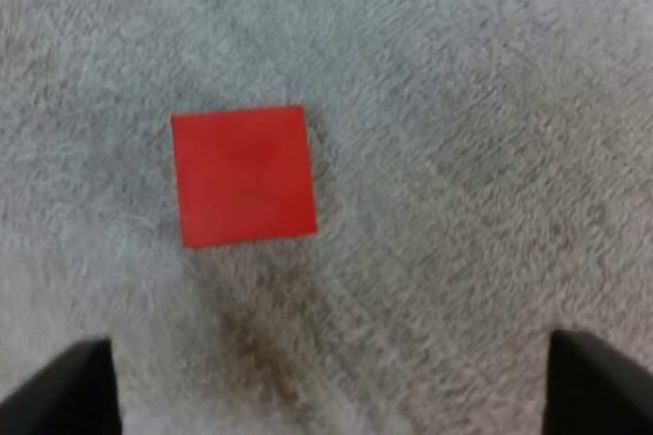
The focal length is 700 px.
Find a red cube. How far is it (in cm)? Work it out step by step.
Pixel: (243, 177)
Endpoints: (177, 182), (311, 169)
Size in pixels = √((311 − 177)² + (182 − 169)²) = 135 px
Physical size ≈ 3.7 cm
Depth = focal length × physical size / size in pixels = 700 × 3.7 / 135 = 19.2 cm
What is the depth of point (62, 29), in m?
0.224
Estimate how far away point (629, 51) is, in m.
0.228
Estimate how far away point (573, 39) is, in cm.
22.8
